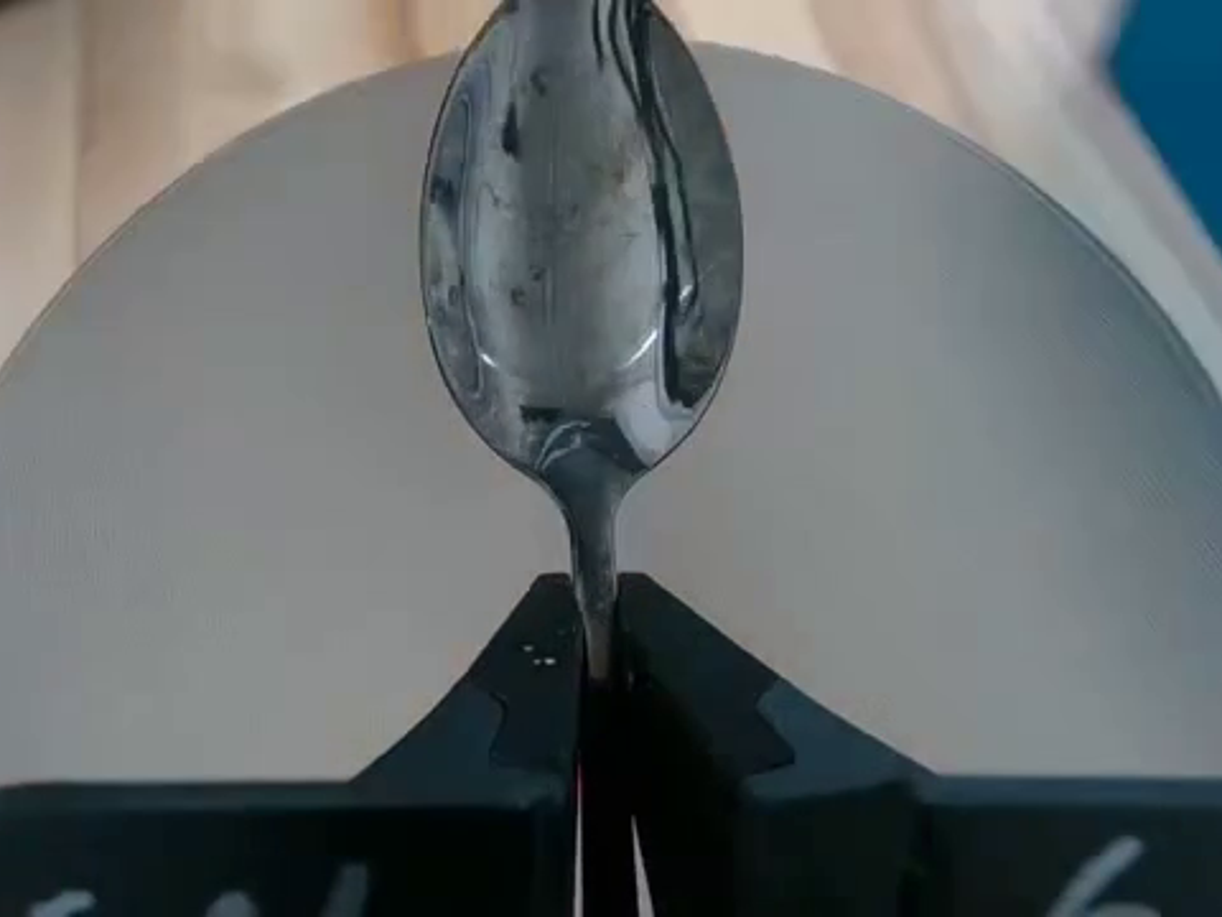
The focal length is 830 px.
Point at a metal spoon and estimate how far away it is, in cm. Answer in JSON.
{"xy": [581, 243], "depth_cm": 10.0}
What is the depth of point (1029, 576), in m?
0.21
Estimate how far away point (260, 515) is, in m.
0.25
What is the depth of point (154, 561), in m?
0.25
